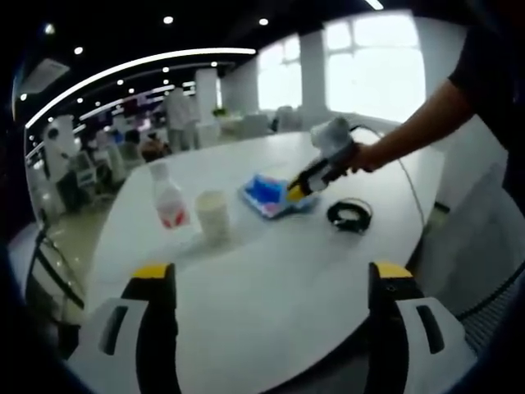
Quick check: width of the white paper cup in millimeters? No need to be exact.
55
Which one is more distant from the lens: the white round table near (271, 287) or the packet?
packet
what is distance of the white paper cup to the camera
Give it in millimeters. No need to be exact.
292
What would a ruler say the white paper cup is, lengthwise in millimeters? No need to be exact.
99
